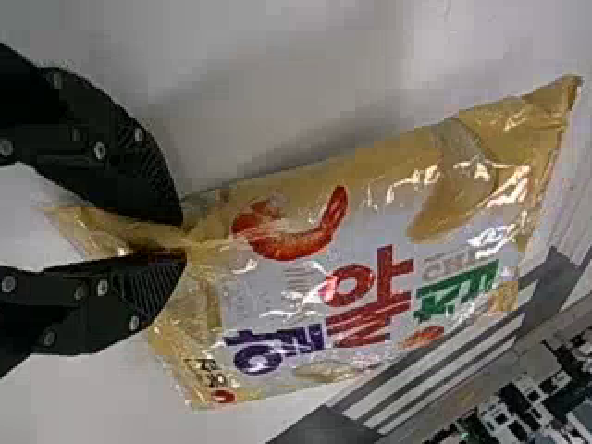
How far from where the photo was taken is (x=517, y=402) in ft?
25.356

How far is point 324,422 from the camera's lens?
3.647m

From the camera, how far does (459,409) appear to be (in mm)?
6605

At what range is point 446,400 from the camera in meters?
6.011

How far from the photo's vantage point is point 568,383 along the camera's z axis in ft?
24.888

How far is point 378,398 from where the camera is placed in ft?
13.095

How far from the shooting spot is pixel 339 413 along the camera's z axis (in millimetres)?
3643
